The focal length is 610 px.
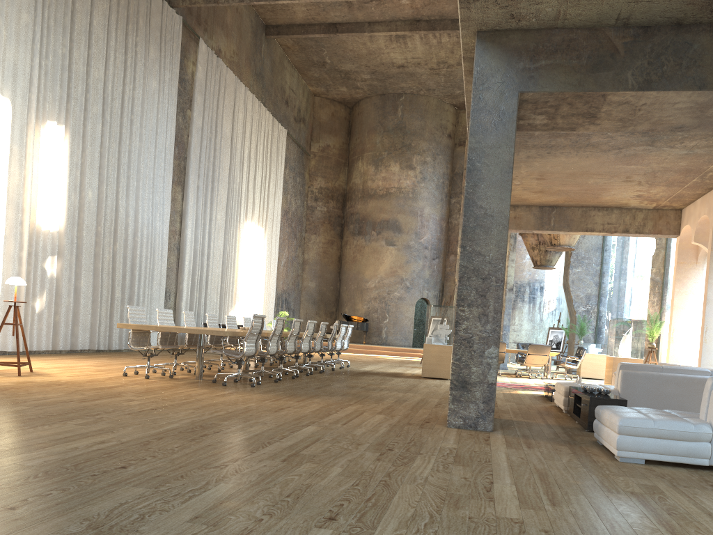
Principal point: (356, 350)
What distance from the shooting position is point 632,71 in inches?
222

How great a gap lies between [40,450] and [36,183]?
9.17m

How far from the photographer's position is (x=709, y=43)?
18.0 feet

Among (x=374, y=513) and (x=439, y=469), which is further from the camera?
(x=439, y=469)

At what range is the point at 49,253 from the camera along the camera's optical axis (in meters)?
11.8

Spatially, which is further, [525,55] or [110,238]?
[110,238]

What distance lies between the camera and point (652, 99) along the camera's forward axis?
19.0 ft

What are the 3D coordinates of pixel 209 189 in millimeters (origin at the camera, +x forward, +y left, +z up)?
(18096, 4335, 4743)

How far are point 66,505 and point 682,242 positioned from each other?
1310 cm

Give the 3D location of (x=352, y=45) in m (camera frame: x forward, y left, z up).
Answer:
(22.96, 0.14, 11.42)

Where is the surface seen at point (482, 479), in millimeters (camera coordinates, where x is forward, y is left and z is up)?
(3866, -798, -817)

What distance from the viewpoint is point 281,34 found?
2176 centimetres

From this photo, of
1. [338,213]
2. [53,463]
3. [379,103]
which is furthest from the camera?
[338,213]

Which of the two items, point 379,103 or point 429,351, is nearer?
point 429,351

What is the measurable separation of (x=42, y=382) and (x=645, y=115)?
737cm

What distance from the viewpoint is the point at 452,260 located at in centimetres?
2876

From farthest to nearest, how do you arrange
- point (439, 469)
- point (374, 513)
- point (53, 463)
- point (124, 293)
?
point (124, 293), point (439, 469), point (53, 463), point (374, 513)

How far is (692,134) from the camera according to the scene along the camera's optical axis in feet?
27.1

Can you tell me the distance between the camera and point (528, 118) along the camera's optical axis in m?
6.48

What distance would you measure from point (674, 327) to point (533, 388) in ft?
11.3

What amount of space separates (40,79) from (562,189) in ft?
32.4

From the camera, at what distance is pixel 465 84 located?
7.17 m

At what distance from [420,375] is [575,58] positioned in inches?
344
